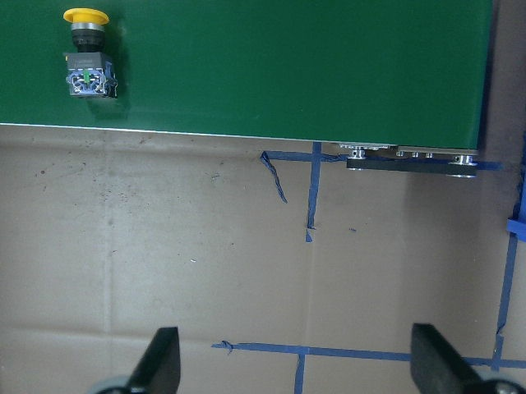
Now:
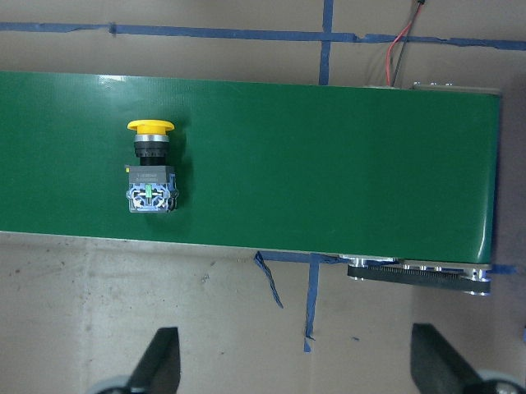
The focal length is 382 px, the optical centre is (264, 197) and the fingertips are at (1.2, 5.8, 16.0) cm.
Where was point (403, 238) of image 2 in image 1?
[397, 124]
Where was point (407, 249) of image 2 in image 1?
[400, 134]
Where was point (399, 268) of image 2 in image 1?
[394, 158]
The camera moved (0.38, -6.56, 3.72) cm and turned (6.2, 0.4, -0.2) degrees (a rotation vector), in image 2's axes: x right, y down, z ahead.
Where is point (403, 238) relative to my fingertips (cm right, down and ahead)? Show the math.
In image 1: (397, 124)
Lens distortion: small
Corrected for the turn = (397, 124) rotated by (-6.2, -0.4, 0.2) degrees = (392, 167)
Disparity in y = 167 − 238 = -71 px
Pixels from centre = 167 − 197 = -30 px
Depth = (focal length × move down − pixels from centre × move ahead) / disparity = (382 × (-6.56) − (-30) × 3.72) / (-71) = (-2505.92 − (-111.6)) / (-71) = -2394.32 / (-71) = 33.7 cm
Right of the camera = (x − centre x) × depth / focal length = (403 − 264) × 33.7 / 382 = 12.3 cm
Down from the camera = (y − centre y) × depth / focal length = (238 − 197) × 33.7 / 382 = 3.6 cm
Offset = (right, down, depth) − fingertips = (12.3, 3.6, 33.7) − (1.2, 5.8, 16.0) = (11.1, -2.2, 17.7) cm
Between the fingers? no
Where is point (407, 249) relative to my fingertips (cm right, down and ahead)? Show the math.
In image 1: (400, 134)
Lens distortion: small
Corrected for the turn = (400, 134) rotated by (-6.2, -0.4, 0.2) degrees = (396, 176)
Disparity in y = 176 − 249 = -73 px
Pixels from centre = 176 − 197 = -21 px
Depth = (focal length × move down − pixels from centre × move ahead) / disparity = (382 × (-6.56) − (-21) × 3.72) / (-73) = (-2505.92 − (-78.12)) / (-73) = -2427.8 / (-73) = 33.3 cm
Right of the camera = (x − centre x) × depth / focal length = (407 − 264) × 33.3 / 382 = 12.5 cm
Down from the camera = (y − centre y) × depth / focal length = (249 − 197) × 33.3 / 382 = 4.5 cm
Offset = (right, down, depth) − fingertips = (12.5, 4.5, 33.3) − (1.2, 5.8, 16.0) = (11.3, -1.3, 17.3) cm
Between the fingers? no
